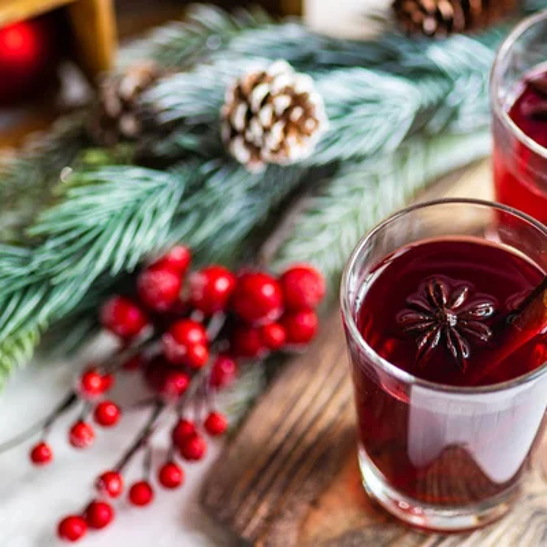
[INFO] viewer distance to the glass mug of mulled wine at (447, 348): 46.4 cm
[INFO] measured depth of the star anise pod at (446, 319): 46.8 cm
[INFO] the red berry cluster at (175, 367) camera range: 55.4 cm
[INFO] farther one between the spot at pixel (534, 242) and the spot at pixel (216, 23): the spot at pixel (216, 23)
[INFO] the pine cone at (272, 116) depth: 54.6 cm
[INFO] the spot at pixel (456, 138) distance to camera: 61.8 cm
